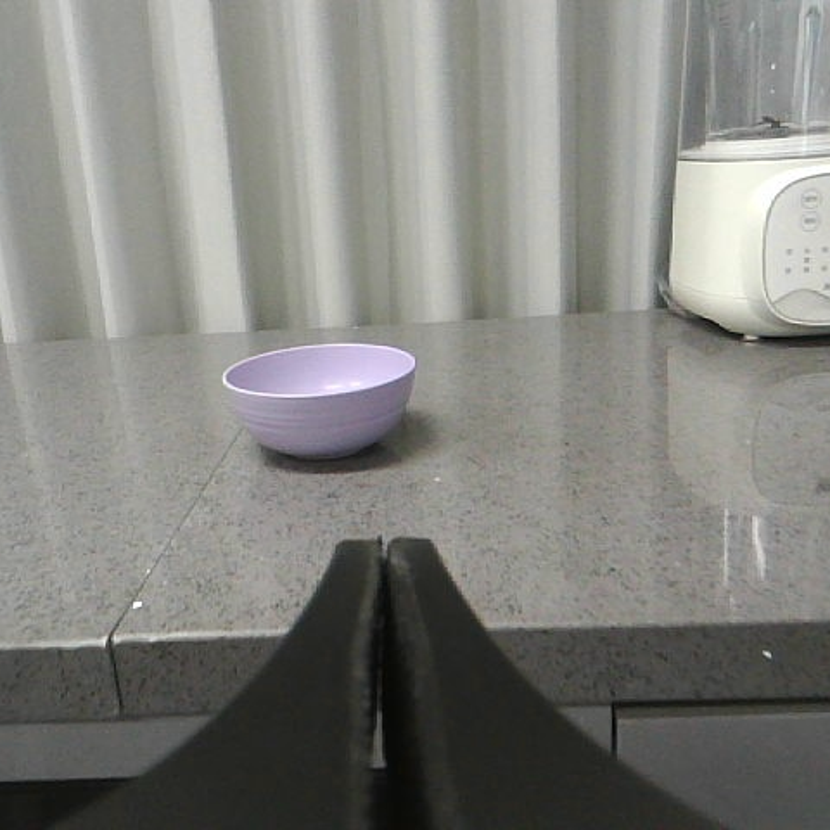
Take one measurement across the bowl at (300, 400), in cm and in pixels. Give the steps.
True span ~ 11.2 cm
Endpoints: (232, 400), (407, 400)
Span in the image = 407 - 232 = 175 px
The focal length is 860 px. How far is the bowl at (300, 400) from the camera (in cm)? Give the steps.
Distance from the camera = focal length * true span / span in the image = 860 * 11.2 / 175 = 55.0 cm
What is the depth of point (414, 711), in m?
0.078
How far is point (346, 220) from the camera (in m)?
0.967
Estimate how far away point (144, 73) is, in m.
0.956
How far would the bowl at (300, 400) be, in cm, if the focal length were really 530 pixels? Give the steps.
Distance from the camera = focal length * true span / span in the image = 530 * 11.2 / 175 = 33.9 cm
